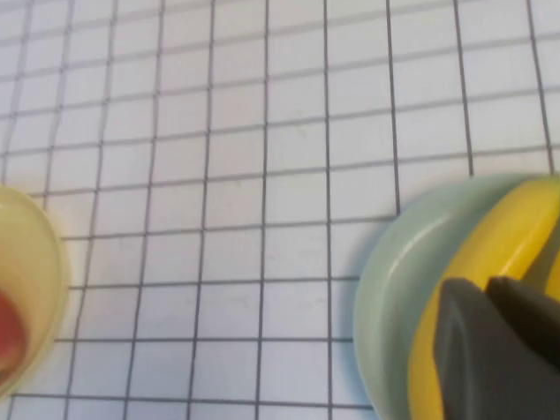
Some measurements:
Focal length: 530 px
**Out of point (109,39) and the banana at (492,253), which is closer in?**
the banana at (492,253)

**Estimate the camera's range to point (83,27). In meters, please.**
0.543 meters

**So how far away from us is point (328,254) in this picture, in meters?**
0.387 meters

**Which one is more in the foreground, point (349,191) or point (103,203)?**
point (349,191)

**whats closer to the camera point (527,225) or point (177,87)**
point (527,225)

